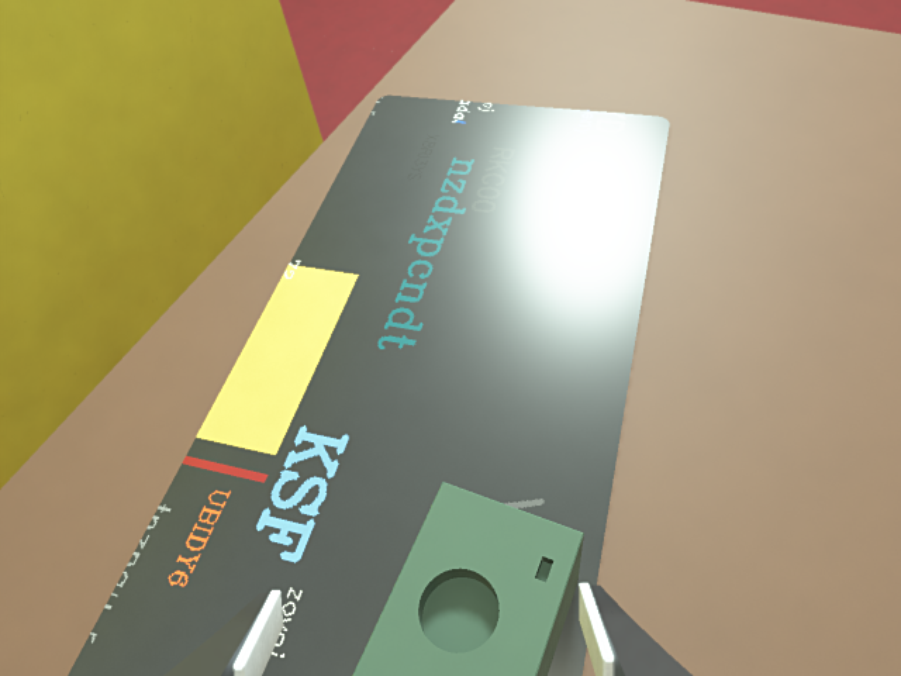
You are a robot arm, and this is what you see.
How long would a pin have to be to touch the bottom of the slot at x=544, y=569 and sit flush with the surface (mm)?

Approximately 5 millimetres

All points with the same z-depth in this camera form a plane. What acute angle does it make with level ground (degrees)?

Approximately 37 degrees

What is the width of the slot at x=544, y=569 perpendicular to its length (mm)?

Approximately 4 millimetres

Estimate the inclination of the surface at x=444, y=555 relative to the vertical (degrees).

Approximately 90 degrees

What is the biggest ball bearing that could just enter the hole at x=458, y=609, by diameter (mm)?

Approximately 27 millimetres

